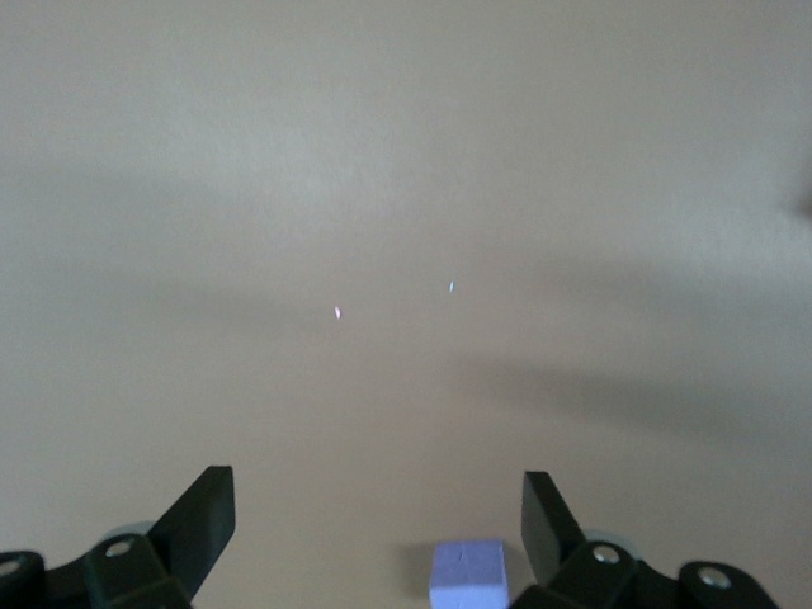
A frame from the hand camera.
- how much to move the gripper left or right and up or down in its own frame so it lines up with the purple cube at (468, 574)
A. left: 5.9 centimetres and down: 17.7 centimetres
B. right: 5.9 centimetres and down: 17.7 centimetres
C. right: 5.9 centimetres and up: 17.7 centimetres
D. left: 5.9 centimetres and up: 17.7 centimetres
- B
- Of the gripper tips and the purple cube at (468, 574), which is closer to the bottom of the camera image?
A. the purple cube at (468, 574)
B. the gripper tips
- A
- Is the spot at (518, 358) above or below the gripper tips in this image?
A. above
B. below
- A
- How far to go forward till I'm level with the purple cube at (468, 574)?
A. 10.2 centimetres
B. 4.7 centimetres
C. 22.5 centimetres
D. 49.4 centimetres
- C
